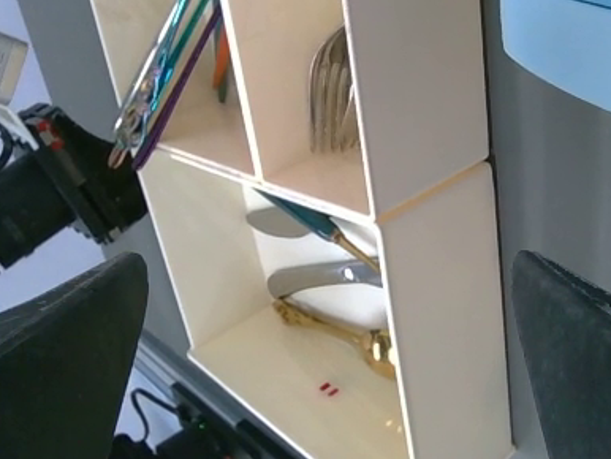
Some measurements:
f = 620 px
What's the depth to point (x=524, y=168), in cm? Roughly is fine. Approx. 25 centimetres
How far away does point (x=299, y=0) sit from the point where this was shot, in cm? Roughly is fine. Approx. 26 centimetres
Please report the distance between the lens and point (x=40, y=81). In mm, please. Approx. 819 millimetres
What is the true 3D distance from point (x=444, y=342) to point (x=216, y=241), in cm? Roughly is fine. Approx. 22 centimetres
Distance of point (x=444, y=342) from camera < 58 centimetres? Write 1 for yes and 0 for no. 1
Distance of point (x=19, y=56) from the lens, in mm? Approx. 384 millimetres
